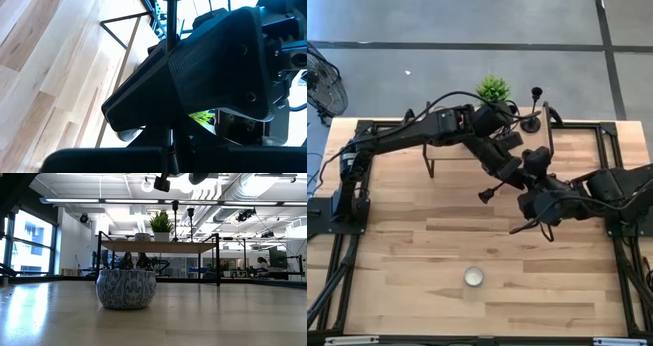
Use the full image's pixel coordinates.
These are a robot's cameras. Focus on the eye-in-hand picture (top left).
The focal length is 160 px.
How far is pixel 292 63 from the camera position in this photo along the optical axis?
3.11 inches

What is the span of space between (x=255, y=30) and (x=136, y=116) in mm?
74

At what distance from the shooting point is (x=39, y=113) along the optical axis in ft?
1.083

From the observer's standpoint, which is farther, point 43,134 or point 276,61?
point 43,134

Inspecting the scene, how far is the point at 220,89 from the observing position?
0.283 ft

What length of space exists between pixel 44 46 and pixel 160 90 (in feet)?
1.185

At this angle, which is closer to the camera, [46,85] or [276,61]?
[276,61]

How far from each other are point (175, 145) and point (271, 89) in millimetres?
60

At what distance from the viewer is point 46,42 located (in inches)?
13.27

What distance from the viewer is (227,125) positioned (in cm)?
14.5

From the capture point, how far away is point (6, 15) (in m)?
0.278

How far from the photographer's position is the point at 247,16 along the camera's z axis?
0.073 m

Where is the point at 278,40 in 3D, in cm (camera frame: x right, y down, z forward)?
(6.5, -2.5, 8.3)

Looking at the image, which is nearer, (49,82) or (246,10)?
(246,10)

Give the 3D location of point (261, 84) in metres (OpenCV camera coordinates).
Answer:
(0.054, -0.002, 0.079)

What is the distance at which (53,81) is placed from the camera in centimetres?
35.3

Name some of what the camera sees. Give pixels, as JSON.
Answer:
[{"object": "stem", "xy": [168, 24]}]

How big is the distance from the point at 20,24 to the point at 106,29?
22.5 cm
